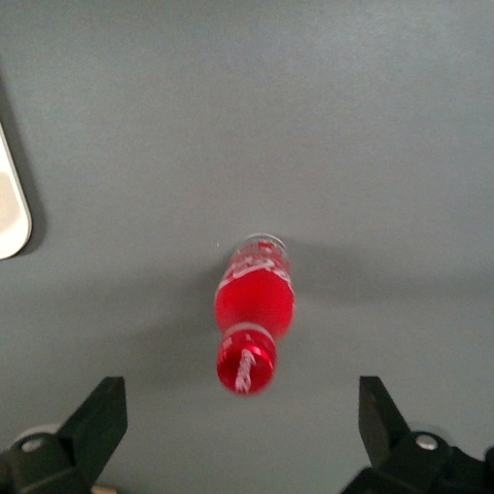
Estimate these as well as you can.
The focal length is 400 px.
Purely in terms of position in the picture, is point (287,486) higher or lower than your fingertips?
lower
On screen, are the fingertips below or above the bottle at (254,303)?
below
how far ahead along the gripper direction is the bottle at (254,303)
around 5.7 cm
